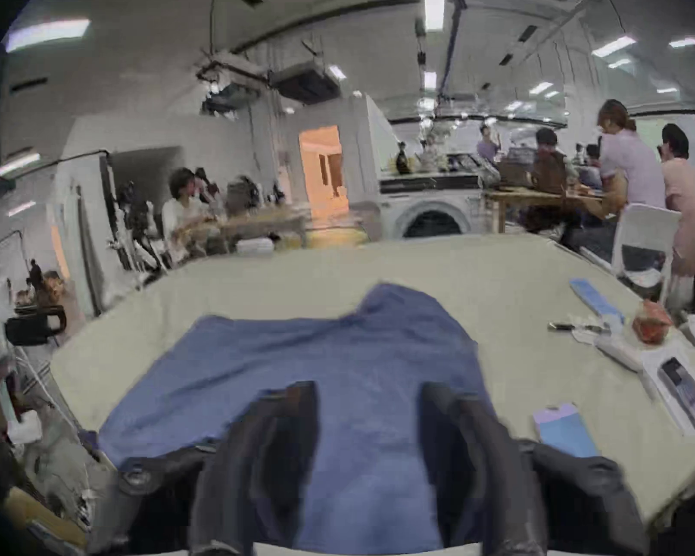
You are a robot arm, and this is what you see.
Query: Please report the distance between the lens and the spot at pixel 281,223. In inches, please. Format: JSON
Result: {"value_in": 50.7}
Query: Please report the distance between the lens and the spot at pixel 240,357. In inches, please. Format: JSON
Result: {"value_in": 17.8}
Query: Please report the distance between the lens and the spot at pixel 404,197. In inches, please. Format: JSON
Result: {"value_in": 51.0}
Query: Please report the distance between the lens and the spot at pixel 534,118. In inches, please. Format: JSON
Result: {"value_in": 208.4}
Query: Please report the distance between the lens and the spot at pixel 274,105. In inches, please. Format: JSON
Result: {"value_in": 206.6}
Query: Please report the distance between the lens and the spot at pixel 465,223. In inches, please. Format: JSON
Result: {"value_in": 49.8}
